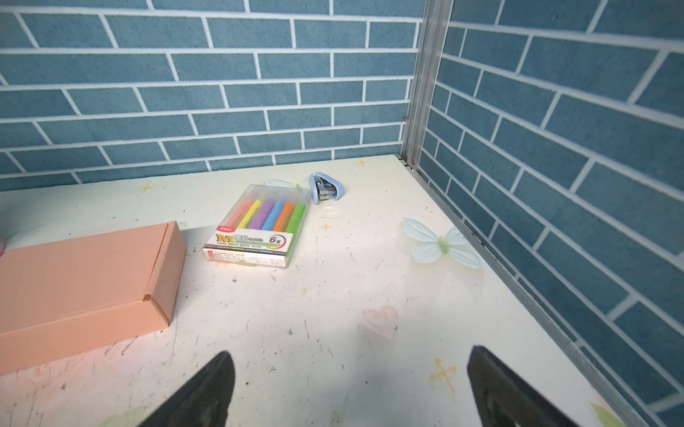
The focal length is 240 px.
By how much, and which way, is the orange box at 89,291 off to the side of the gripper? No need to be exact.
0.23 metres to the left.
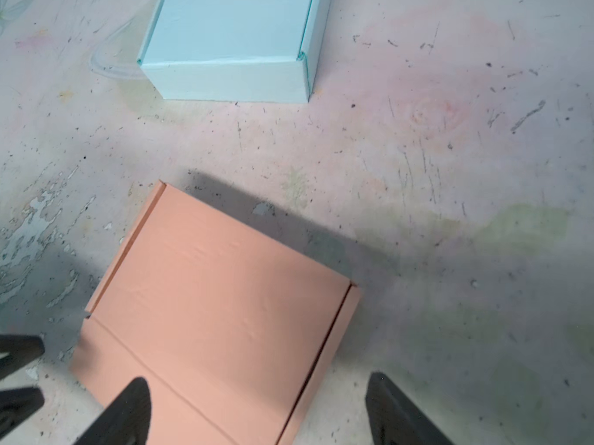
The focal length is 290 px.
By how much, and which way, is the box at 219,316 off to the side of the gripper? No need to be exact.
0.02 metres to the left.
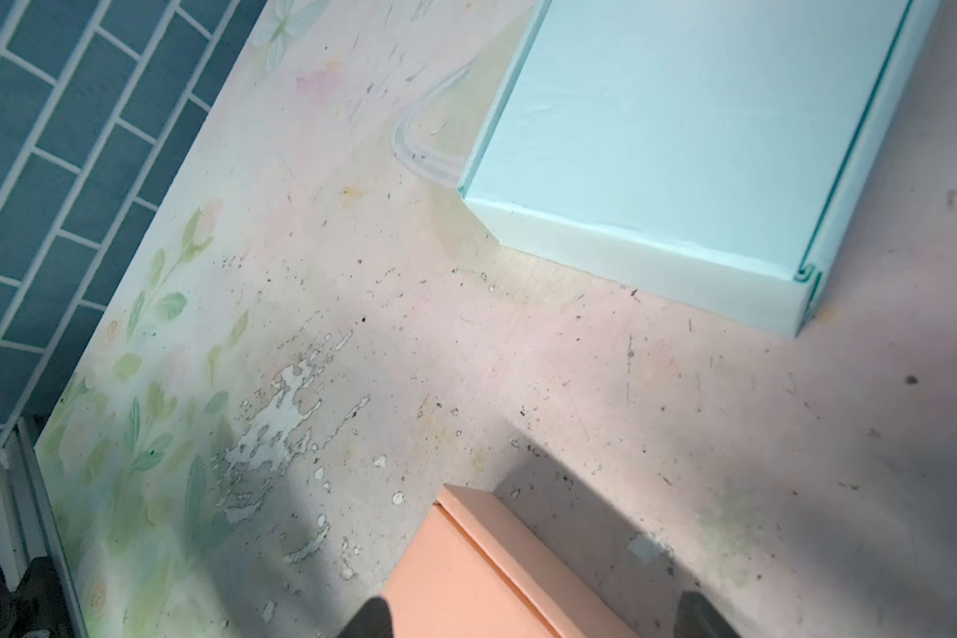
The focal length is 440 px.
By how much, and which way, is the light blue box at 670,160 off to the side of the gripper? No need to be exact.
0.06 metres to the right.
